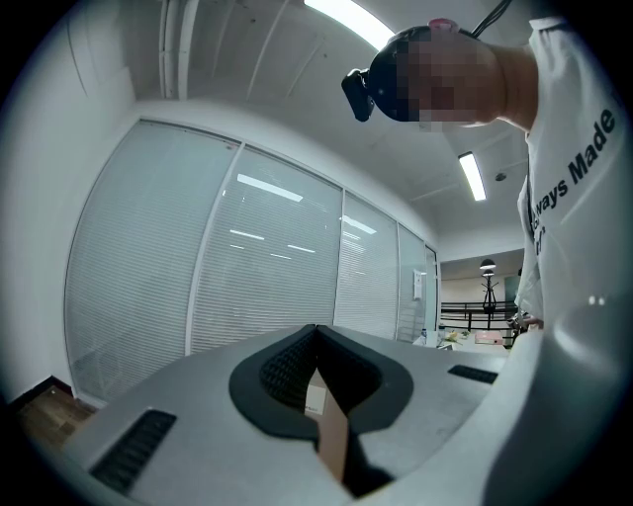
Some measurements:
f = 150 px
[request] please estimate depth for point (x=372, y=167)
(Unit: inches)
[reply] 83.2 inches
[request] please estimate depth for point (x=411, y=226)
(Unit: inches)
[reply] 99.1 inches
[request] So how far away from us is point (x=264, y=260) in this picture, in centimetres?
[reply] 105.6 centimetres
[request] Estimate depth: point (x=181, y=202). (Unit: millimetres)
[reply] 788 millimetres
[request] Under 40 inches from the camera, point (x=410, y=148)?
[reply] No
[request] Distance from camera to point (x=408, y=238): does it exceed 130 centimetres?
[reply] Yes
